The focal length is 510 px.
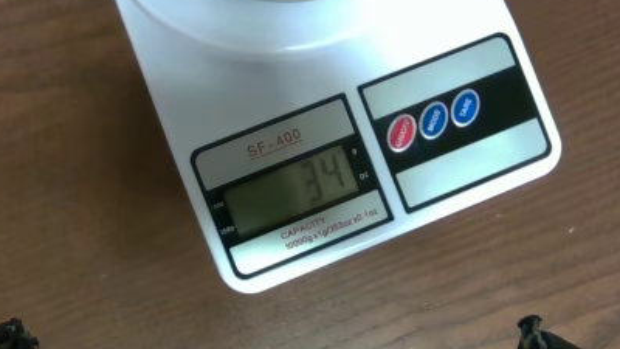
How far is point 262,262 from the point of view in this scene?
198mm

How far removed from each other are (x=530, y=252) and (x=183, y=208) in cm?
15.1

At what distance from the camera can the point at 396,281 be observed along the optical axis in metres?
0.216

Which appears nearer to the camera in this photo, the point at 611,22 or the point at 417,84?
the point at 417,84

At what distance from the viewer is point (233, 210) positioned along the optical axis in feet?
0.651

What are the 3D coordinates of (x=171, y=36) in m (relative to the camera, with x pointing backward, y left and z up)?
(-0.202, 0.056, 0.056)

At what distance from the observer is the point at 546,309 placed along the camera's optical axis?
0.218m

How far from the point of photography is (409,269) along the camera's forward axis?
0.712 feet

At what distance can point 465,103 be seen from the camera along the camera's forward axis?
0.694ft

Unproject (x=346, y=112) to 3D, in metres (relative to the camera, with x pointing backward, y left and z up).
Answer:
(-0.206, -0.014, 0.025)

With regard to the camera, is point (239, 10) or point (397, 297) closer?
point (239, 10)

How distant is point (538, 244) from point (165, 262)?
0.161m

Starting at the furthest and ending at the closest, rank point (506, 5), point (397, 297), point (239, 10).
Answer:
point (506, 5), point (397, 297), point (239, 10)

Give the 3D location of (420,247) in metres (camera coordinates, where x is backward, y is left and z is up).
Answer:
(-0.219, -0.047, -0.031)

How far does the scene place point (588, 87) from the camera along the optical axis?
23.6cm

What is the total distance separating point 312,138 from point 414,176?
4.4 cm

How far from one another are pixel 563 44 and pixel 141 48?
18.9 cm

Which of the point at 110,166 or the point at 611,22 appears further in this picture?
the point at 611,22

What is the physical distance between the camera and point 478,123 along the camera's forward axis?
0.694 feet

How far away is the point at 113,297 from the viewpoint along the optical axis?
0.678 ft

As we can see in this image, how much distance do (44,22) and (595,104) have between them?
25.5 centimetres

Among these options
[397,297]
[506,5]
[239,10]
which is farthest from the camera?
[506,5]

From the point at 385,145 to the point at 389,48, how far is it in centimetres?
4.0
